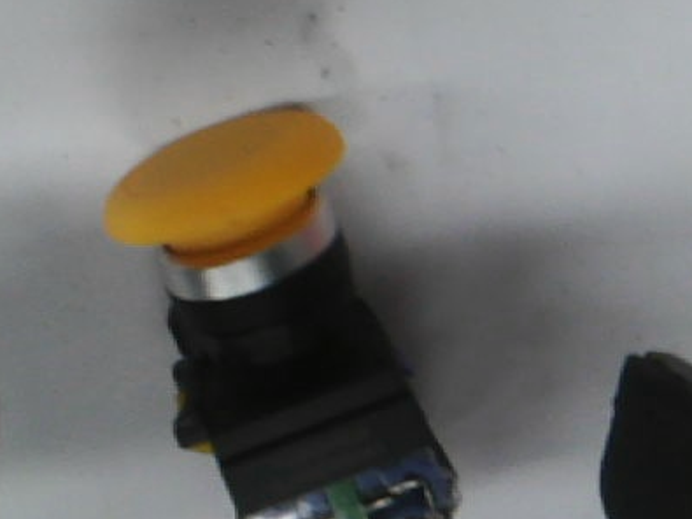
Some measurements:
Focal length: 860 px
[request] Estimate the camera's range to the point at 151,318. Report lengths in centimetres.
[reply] 15.2 centimetres from the camera.
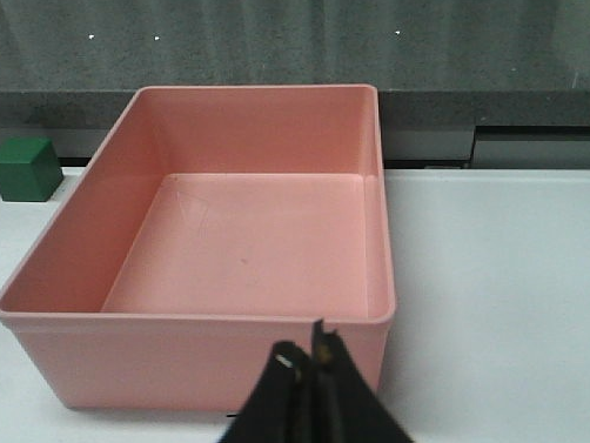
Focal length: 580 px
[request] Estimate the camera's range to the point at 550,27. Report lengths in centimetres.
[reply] 68.5 centimetres from the camera.
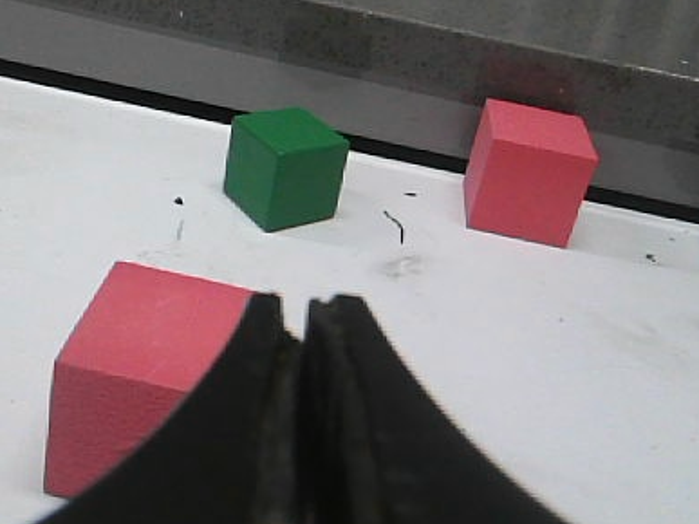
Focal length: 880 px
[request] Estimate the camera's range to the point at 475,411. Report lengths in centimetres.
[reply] 39.5 centimetres from the camera.
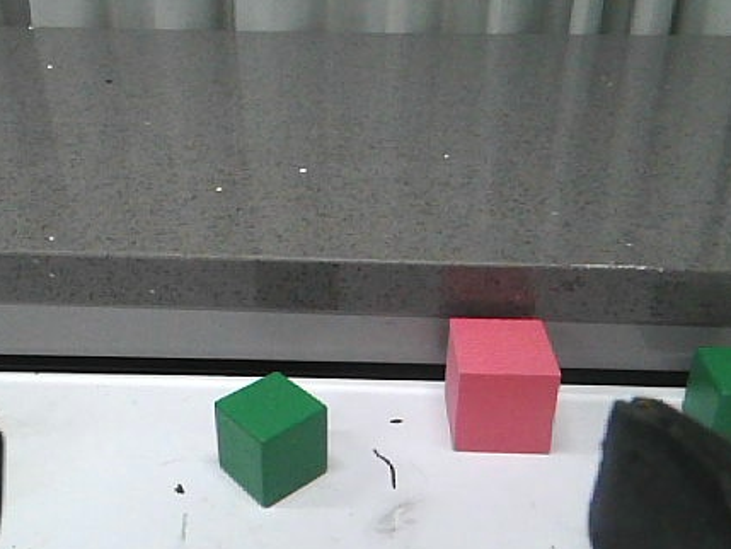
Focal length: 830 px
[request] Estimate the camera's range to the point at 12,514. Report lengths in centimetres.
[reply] 47.0 centimetres from the camera.
